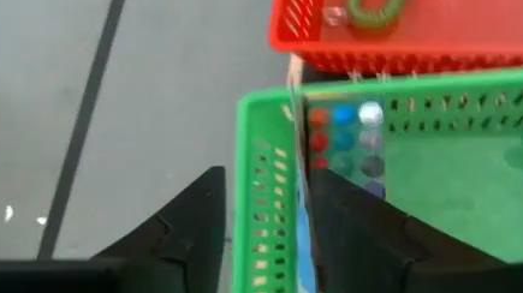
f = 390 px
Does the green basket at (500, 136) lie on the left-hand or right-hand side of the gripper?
right
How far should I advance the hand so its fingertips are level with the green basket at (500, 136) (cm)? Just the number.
8.2
